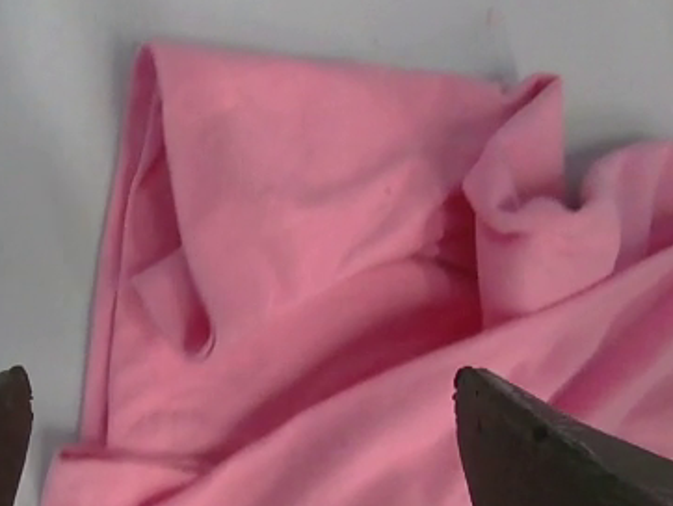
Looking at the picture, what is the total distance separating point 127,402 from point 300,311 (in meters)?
0.07

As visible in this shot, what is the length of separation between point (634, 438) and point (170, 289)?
0.20m

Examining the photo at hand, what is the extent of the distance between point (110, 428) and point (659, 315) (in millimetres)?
212

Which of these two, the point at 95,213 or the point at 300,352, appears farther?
the point at 300,352

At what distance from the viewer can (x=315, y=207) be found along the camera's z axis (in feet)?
0.73

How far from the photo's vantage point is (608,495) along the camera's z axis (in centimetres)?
8.9

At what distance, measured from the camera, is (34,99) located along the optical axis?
20.2 centimetres

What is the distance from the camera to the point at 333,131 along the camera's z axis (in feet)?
0.77

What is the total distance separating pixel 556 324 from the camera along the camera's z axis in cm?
24.8

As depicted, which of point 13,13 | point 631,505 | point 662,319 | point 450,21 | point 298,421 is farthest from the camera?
point 662,319

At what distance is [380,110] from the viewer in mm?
244

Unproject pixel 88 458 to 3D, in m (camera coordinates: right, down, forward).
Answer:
(-0.076, 0.063, 0.213)

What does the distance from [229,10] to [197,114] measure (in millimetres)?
40

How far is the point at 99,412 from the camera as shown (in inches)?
8.53

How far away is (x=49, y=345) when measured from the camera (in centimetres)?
20.9

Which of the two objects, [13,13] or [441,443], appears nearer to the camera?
[13,13]

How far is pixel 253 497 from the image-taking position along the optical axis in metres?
0.23

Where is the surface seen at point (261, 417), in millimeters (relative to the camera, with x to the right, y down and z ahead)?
(-26, 56, 242)

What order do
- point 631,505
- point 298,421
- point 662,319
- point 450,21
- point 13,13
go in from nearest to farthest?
1. point 631,505
2. point 13,13
3. point 298,421
4. point 450,21
5. point 662,319

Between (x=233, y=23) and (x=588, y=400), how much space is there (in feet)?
0.60

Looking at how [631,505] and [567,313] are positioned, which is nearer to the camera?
[631,505]

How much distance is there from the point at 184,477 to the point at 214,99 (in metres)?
0.12

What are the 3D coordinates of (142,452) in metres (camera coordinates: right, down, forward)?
(-0.062, 0.064, 0.225)
